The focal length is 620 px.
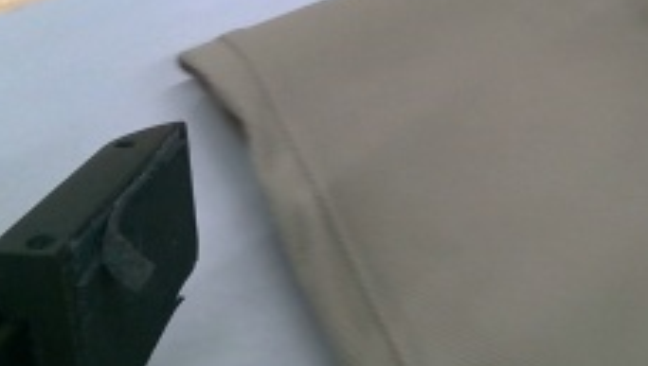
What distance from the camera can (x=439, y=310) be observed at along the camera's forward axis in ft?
0.48

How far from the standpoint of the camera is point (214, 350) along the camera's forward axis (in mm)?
133

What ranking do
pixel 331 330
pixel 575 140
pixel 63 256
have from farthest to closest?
pixel 575 140 → pixel 331 330 → pixel 63 256

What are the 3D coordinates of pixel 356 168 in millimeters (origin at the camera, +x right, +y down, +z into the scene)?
(9, -4, 160)

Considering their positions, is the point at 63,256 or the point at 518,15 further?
the point at 518,15

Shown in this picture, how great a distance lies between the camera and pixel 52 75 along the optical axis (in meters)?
0.16

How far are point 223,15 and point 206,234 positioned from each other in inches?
2.63

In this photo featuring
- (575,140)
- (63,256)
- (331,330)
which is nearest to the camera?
(63,256)

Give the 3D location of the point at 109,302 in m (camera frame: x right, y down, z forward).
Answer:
(-0.025, 0.014, 0.075)

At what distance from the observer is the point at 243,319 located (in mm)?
137

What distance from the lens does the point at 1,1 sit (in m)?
0.19

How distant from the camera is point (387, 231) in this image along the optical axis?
15.3 cm

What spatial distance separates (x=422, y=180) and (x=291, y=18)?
62 mm

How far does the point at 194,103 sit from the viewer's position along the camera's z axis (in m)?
0.16

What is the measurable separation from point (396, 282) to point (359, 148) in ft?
0.12

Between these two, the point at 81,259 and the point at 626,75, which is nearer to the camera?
the point at 81,259

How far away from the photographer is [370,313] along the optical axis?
5.61 inches

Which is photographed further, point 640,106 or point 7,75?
point 640,106

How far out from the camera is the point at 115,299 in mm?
76

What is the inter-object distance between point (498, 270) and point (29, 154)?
11.5 cm

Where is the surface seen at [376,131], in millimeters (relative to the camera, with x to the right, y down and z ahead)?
(14, -14, 166)

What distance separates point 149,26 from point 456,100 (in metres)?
0.09

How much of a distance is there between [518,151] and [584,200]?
0.88 inches
